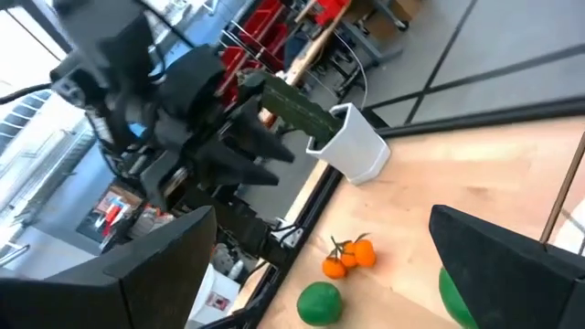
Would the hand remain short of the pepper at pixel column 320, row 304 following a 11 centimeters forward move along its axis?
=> Yes.
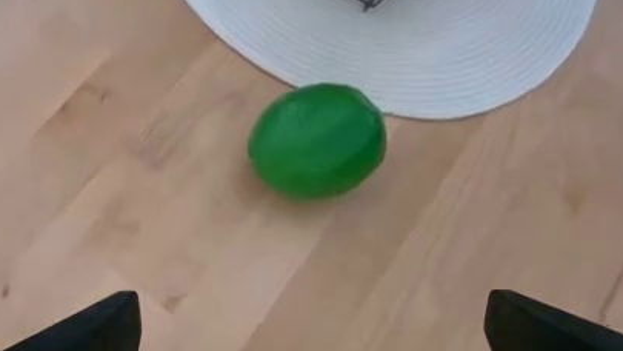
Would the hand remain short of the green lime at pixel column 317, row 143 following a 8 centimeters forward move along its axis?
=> Yes.
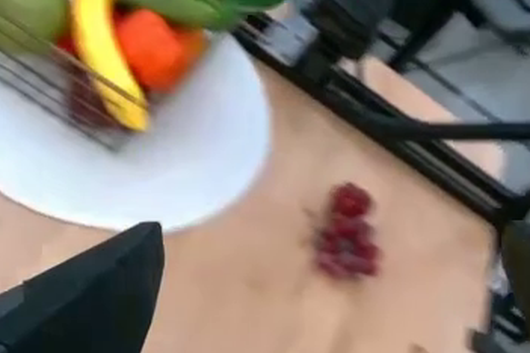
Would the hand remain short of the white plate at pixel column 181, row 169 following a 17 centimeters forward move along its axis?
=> Yes.
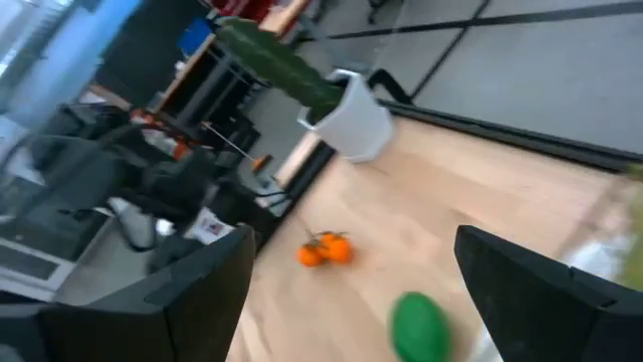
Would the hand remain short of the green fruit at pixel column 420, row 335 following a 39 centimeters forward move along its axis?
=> No.
